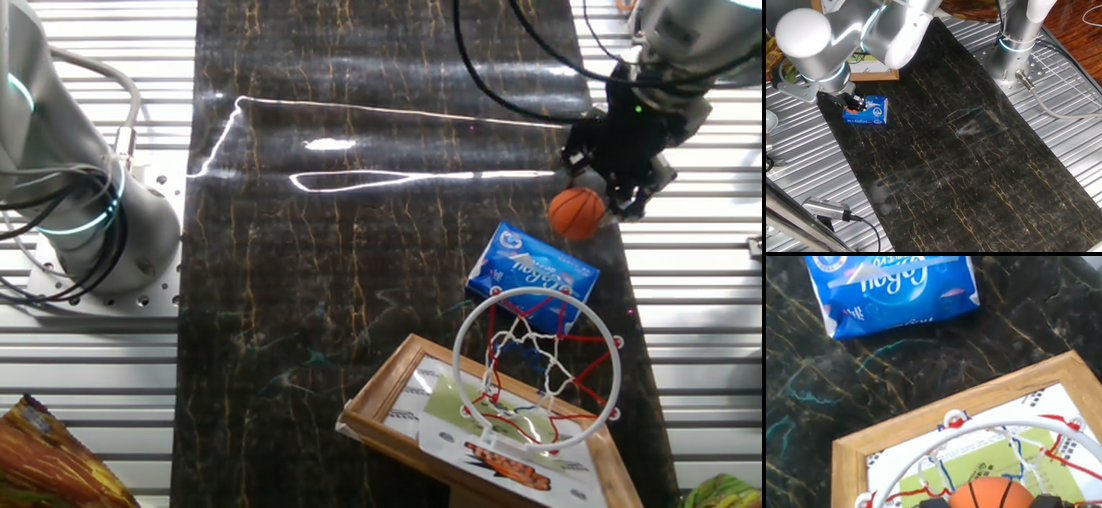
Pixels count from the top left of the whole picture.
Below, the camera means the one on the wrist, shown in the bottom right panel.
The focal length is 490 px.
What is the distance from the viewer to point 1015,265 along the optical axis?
1.584ft

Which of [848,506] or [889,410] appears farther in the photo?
[889,410]

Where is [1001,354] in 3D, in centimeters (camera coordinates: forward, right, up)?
(49.5, 6.8, 2.8)

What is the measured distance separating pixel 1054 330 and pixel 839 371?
218mm

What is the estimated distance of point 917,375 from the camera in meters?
0.50

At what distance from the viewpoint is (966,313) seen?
0.49m

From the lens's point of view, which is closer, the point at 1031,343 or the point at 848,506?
the point at 848,506

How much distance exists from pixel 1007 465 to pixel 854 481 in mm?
149

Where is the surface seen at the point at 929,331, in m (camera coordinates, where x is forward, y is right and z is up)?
(0.493, -0.005, 0.050)

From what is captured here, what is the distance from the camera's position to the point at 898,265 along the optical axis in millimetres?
433

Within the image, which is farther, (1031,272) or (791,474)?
(791,474)

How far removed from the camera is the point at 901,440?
48.2 centimetres

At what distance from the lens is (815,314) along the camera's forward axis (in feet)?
1.62

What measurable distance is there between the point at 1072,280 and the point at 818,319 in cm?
25.4

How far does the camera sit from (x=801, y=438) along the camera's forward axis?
51.3cm

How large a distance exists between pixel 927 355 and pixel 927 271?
0.311 feet

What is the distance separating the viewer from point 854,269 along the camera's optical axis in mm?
435
